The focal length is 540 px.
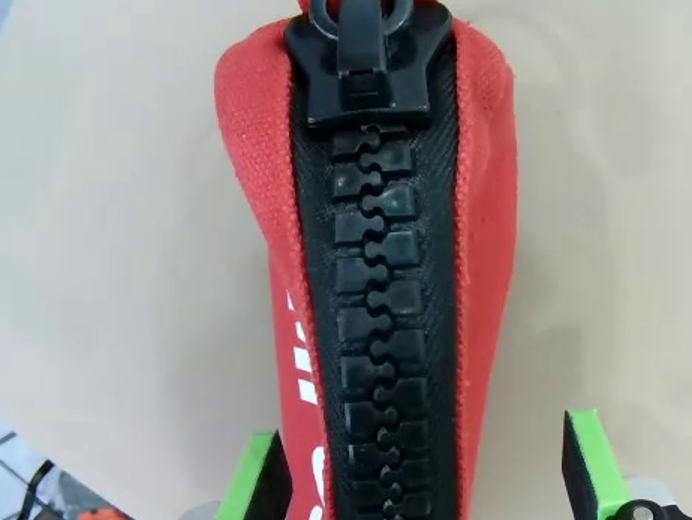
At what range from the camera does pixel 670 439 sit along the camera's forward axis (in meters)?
0.192

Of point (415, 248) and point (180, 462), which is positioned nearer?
point (415, 248)

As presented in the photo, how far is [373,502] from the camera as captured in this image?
93mm

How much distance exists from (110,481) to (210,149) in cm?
16.8

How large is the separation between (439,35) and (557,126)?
0.298ft

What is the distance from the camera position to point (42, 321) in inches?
8.53

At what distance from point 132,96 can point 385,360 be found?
15.1cm

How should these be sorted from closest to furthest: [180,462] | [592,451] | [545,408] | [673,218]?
[592,451], [673,218], [545,408], [180,462]

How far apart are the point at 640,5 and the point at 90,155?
209 mm

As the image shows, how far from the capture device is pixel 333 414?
93 millimetres

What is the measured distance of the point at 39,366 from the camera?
0.223 m

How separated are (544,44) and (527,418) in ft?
0.454

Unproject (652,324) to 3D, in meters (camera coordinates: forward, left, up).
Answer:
(0.181, -0.115, -0.023)

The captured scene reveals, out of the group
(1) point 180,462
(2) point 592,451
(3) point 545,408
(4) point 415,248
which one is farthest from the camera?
(1) point 180,462

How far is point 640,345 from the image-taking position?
0.604 feet

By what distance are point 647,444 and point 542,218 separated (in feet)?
0.359

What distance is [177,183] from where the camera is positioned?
7.57 inches

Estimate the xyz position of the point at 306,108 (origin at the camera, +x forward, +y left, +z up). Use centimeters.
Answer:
(9.5, 0.7, 2.7)

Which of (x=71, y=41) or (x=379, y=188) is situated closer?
(x=379, y=188)

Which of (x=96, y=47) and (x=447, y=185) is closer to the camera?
(x=447, y=185)

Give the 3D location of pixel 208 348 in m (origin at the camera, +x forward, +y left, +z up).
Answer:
(0.207, 0.054, -0.034)

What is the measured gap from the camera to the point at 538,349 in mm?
190

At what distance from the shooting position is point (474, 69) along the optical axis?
0.322 feet
